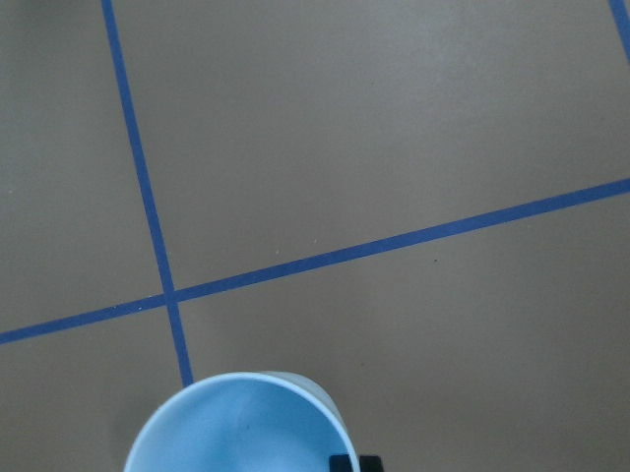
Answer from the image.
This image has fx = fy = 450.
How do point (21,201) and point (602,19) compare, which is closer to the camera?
point (602,19)
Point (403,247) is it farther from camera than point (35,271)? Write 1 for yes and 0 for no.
0
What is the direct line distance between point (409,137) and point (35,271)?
34.7 cm
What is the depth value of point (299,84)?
37.4 cm
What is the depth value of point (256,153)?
37.7 cm
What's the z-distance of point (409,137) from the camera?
35.6 cm
